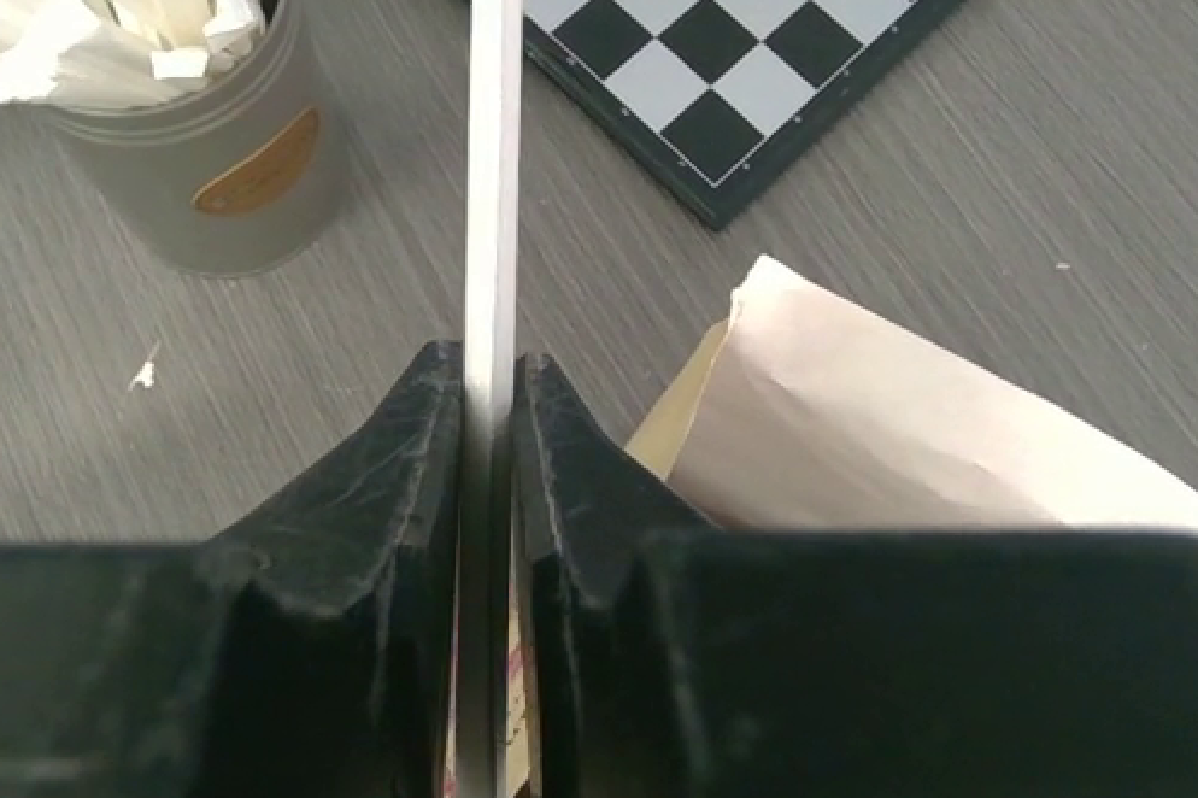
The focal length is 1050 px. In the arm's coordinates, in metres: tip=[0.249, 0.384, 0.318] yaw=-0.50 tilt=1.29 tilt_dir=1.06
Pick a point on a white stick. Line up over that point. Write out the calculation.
White stick: pixel (485, 331)
Going straight down, the gripper lands at: (484, 375)
Gap right in the image ≈ 0.000 m
Gap up in the image ≈ -0.002 m
Image right, in the arm's axes = (cos(yaw), sin(yaw)) = (cos(-0.50), sin(-0.50)) = (0.878, -0.479)
Image up, in the arm's axes = (-sin(yaw), cos(yaw)) = (0.479, 0.878)
Move = gap right × image right + gap up × image up = 0.000 × (0.878, -0.479) + (-0.002) × (0.479, 0.878) = (-0.001, -0.002) m
New position = tip + move = (0.249, 0.384) + (-0.001, -0.002) = (0.248, 0.382) m
Length of the move = √((-0.001)² + (-0.002)²) = 0.002 m
Lined up before moving (within 0.02 m)? 0.002 < 0.02, so yes
